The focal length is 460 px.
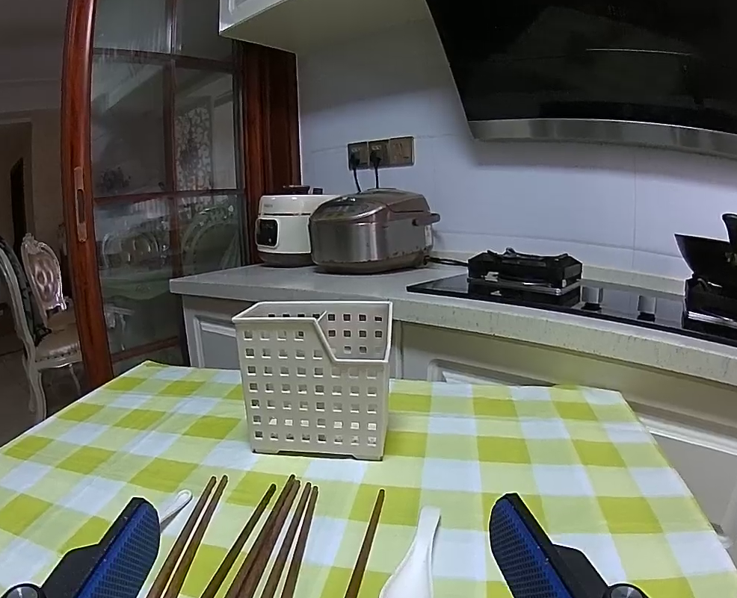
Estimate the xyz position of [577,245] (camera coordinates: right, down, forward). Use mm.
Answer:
(570, -165, 1172)

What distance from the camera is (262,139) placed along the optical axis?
167.5 centimetres

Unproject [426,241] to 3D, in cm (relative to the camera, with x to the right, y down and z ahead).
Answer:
(15.9, -16.1, 126.4)

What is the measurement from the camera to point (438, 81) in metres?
1.333

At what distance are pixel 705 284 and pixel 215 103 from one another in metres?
1.611

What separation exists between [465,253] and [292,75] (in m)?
0.980

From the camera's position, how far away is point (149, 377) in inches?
27.71

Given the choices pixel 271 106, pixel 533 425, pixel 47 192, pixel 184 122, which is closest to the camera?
pixel 533 425

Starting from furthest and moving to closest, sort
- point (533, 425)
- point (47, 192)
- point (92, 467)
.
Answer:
1. point (47, 192)
2. point (533, 425)
3. point (92, 467)

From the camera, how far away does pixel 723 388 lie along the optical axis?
51.0 cm

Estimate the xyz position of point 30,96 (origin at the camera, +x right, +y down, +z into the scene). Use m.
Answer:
(-3.412, -2.360, 3.577)

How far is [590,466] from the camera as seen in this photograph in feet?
1.391

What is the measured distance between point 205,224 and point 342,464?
1.358 m

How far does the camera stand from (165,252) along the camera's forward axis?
1455 millimetres

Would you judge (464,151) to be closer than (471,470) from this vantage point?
No

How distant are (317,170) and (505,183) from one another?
0.723 m

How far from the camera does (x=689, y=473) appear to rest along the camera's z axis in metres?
0.547

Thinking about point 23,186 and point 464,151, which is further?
point 23,186

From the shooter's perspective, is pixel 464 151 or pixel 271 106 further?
pixel 271 106

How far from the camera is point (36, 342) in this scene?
1999mm

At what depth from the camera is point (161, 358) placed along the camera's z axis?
1465mm

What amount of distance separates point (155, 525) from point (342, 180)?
1596mm

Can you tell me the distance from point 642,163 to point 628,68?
0.270 metres
